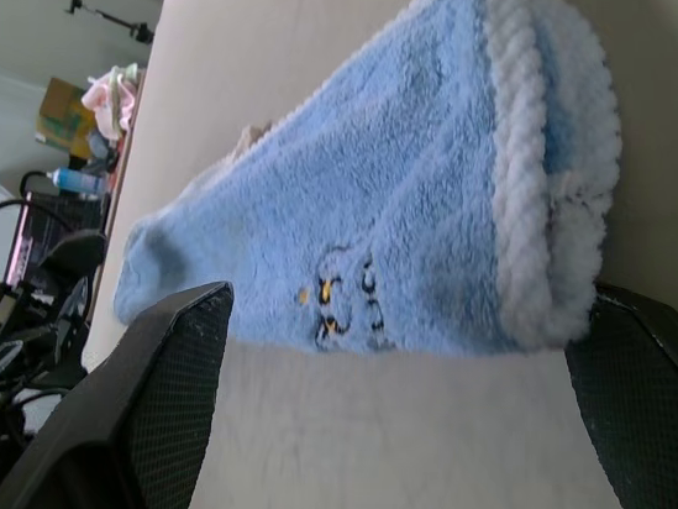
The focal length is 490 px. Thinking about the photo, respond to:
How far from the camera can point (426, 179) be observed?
91 mm

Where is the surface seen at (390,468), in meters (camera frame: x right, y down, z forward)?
(0.015, 0.060, 0.137)

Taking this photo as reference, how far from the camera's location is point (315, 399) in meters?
0.176

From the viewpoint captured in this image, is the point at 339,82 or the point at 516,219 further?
the point at 339,82

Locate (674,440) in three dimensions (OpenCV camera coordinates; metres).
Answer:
(0.046, 0.025, 0.065)

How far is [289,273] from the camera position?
151mm

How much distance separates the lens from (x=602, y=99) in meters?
0.086

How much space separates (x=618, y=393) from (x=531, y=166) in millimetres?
38

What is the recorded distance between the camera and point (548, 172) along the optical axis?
79 mm

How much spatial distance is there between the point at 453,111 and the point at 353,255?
0.041m

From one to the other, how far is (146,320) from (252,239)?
0.101 metres

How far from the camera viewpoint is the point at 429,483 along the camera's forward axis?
0.124 meters

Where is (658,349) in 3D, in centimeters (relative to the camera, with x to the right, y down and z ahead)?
(4.4, 1.3, 6.6)

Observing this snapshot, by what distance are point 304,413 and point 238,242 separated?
0.068 meters

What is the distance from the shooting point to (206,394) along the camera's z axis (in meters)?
0.086

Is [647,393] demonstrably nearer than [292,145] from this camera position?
Yes

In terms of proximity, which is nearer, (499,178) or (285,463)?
(499,178)

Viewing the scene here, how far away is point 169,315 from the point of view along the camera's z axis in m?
0.076

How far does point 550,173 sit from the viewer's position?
0.258ft

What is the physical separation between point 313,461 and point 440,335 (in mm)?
104

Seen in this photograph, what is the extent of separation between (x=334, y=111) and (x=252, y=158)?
0.151ft
